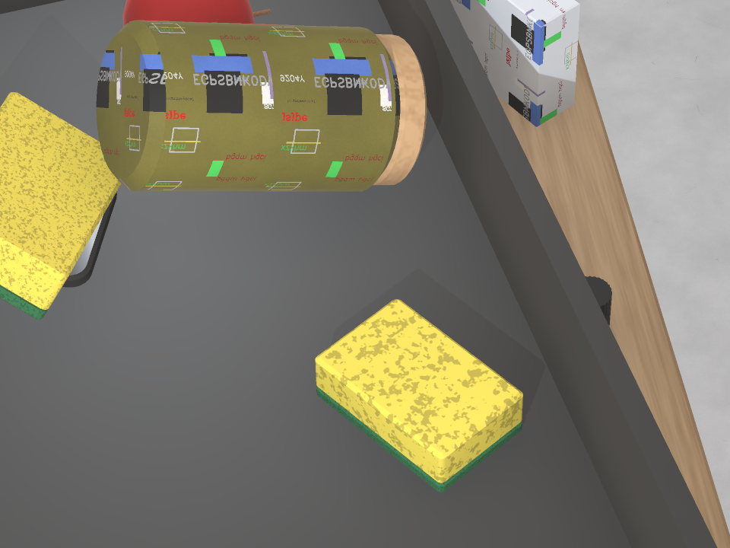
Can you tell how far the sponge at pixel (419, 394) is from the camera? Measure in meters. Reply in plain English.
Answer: The camera's distance to the sponge at pixel (419, 394) comes out to 1.33 meters.
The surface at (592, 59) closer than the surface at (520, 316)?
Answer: no
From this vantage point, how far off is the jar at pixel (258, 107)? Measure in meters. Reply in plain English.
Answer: The distance between the lens and the jar at pixel (258, 107) is 1.37 meters.
